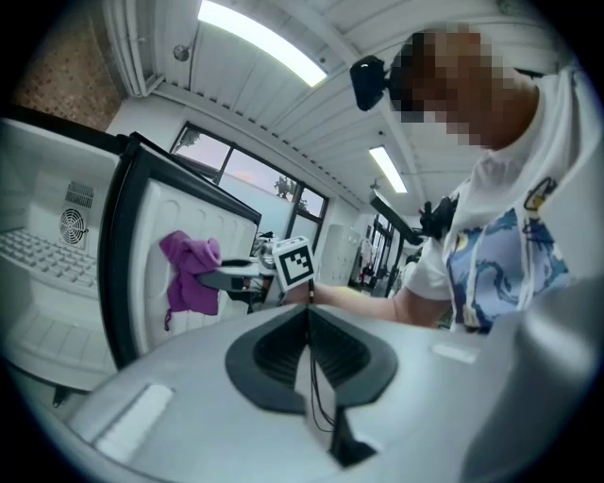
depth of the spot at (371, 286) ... 3679 millimeters
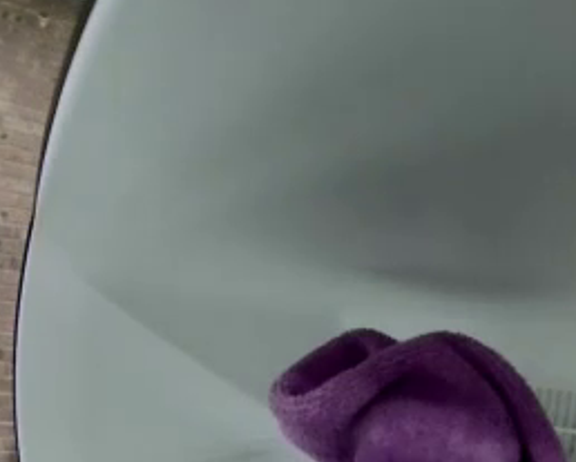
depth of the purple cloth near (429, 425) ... 71 millimeters
